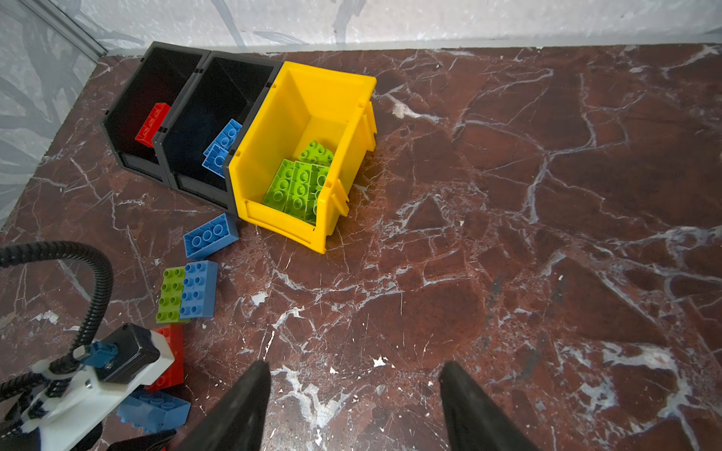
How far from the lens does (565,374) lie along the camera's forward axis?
228mm

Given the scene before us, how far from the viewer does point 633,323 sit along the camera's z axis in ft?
0.748

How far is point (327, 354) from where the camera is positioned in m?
0.276

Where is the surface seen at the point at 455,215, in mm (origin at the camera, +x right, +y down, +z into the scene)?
(118, -12, 290)

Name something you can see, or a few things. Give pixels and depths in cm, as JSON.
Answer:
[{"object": "black bin", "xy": [163, 73], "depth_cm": 40.0}, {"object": "yellow bin", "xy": [313, 94], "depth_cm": 32.1}]

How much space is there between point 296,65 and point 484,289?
12.42 inches

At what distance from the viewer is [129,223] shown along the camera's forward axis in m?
0.393

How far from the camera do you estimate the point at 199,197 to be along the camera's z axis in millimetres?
339

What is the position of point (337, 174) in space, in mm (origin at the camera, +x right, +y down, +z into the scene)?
(-14, -48, 250)

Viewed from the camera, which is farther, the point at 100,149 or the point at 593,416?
the point at 100,149

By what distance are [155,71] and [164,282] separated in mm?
302

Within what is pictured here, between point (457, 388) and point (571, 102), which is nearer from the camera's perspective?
point (457, 388)

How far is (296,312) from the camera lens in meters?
0.297

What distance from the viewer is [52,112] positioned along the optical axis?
54.5 cm

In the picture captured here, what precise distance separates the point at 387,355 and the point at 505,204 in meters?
0.200

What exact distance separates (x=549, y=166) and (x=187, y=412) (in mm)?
483

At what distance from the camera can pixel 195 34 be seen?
49.2 centimetres
